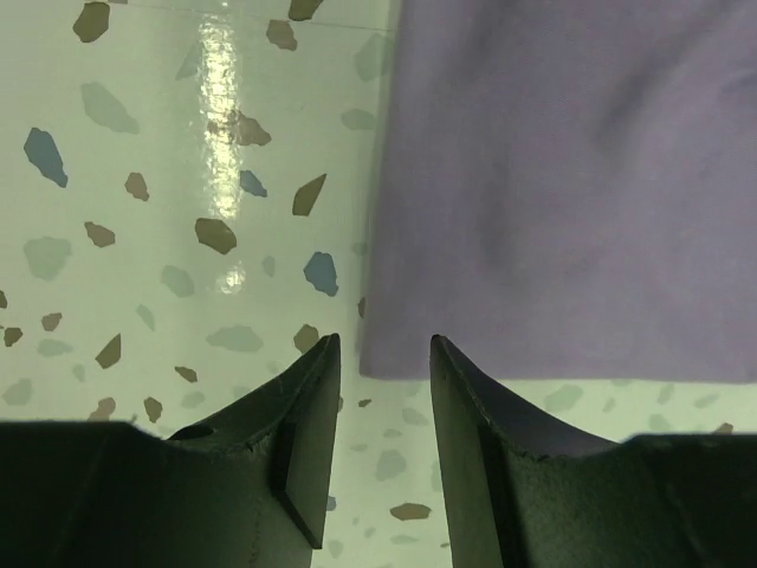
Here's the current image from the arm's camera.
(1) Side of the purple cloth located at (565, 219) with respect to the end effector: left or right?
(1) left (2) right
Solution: 2
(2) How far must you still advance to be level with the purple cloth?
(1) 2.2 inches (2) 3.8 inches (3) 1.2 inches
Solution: 1
